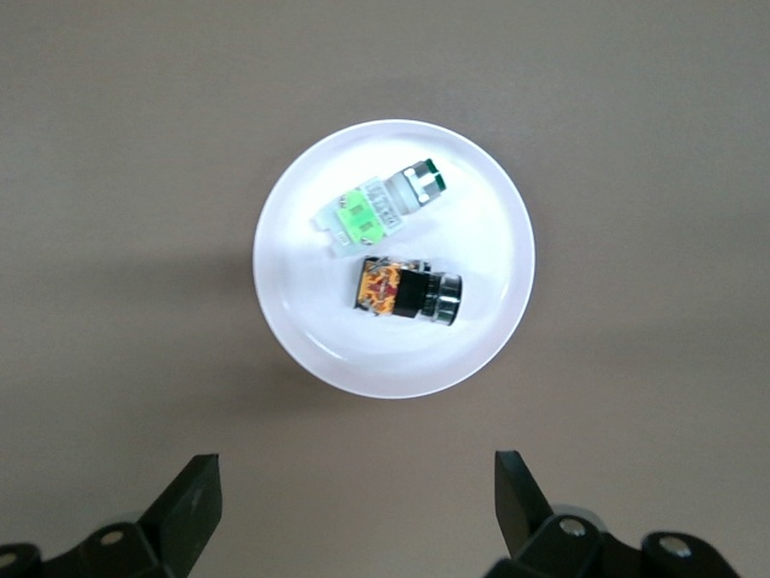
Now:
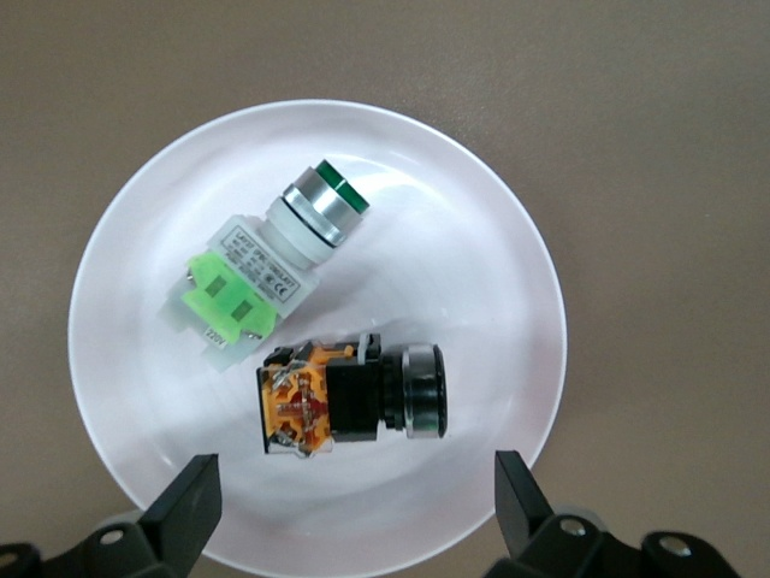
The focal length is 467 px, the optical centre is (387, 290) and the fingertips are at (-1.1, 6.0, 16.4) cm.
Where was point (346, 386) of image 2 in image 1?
[409, 282]
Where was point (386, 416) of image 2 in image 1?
[425, 305]
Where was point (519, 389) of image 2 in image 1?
[495, 315]
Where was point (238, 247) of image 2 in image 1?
[375, 192]
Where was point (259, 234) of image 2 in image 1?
[387, 188]
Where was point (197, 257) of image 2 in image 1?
[351, 191]
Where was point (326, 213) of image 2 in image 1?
[424, 187]
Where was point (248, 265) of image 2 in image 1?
[377, 203]
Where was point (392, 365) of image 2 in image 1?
[435, 280]
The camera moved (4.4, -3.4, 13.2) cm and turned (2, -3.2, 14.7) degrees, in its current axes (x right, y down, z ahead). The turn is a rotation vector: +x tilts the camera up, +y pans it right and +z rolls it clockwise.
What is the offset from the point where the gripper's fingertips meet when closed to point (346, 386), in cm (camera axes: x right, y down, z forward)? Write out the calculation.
Same point in image 1: (409, 282)
Lens distortion: small
With the camera's turn undone = (409, 282) rotated by (-2, 3.2, -14.7) degrees = (434, 289)
Shift in y = 289 − 386 = -97 px
Pixels from centre = 289 − 290 = -1 px
Depth = (focal length × move down − pixels from centre × move ahead) / shift = (467 × (-3.4) − (-1) × 13.2) / (-97) = (-1587.8 − (-13.2)) / (-97) = -1574.6 / (-97) = 16.2 cm
Right of the camera = (x − centre x) × depth / focal length = (346 − 387) × 16.2 / 467 = -1.4 cm
Down from the camera = (y − centre y) × depth / focal length = (386 − 290) × 16.2 / 467 = 3.3 cm
Offset = (right, down, depth) − fingertips = (-1.4, 3.3, 16.2) − (-1.1, 6.0, 16.4) = (-0.3, -2.7, -0.2) cm
Between the fingers? no
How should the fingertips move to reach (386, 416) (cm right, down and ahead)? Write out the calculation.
Same point in image 1: (425, 305)
Lens distortion: small
With the camera's turn undone = (425, 305) rotated by (-2, 3.2, -14.7) degrees = (456, 308)
Shift in y = 308 − 416 = -108 px
Pixels from centre = 308 − 290 = 18 px
Depth = (focal length × move down − pixels from centre × move ahead) / shift = (467 × (-3.4) − 18 × 13.2) / (-108) = (-1587.8 − 237.6) / (-108) = -1825.4 / (-108) = 16.9 cm
Right of the camera = (x − centre x) × depth / focal length = (386 − 387) × 16.9 / 467 = 0.0 cm
Down from the camera = (y − centre y) × depth / focal length = (416 − 290) × 16.9 / 467 = 4.6 cm
Offset = (right, down, depth) − fingertips = (0.0, 4.6, 16.9) − (-1.1, 6.0, 16.4) = (1.1, -1.4, 0.5) cm
Between the fingers? maybe
